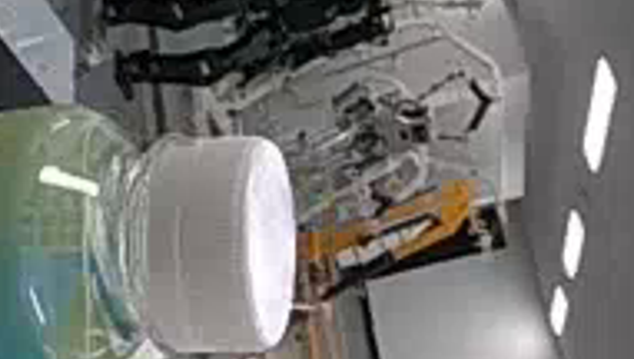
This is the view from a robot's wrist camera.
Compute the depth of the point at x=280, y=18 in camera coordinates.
309.9 cm
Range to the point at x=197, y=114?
401.5 cm
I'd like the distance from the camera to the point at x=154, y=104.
362.7 cm
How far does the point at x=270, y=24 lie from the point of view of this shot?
311.3 cm
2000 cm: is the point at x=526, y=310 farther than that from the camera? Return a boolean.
false
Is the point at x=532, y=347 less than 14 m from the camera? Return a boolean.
true
